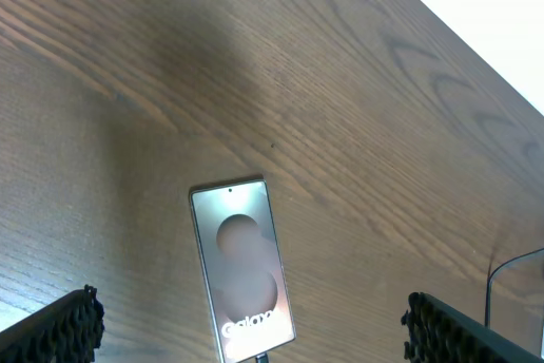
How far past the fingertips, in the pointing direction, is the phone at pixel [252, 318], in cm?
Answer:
16.6 cm
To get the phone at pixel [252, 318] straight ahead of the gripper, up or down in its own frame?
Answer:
down
